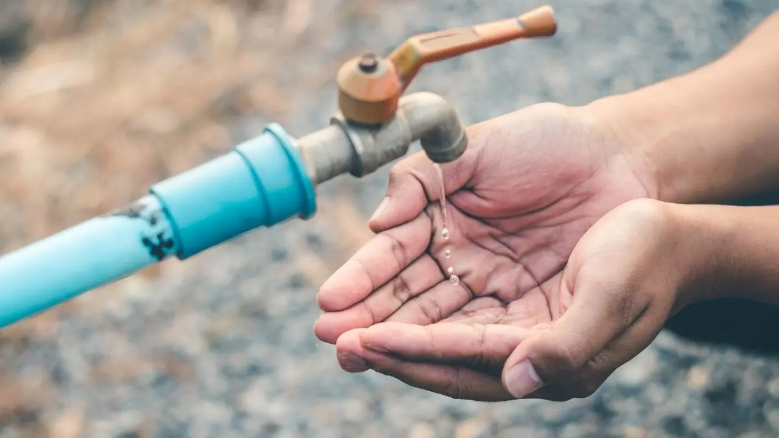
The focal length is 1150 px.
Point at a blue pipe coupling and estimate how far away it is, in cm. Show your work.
Location: (238, 193)
Edges: (171, 221), (303, 164)
Span in the image = sqrt((303 - 171)^2 + (221 - 164)^2) = 144 px
Physical span: about 4.5 cm
Distance = focal length * physical span / span in the image = 1150 * 4.5 / 144 = 35.9 cm
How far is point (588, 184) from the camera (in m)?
0.47
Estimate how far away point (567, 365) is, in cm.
37.9
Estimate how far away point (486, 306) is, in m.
0.45
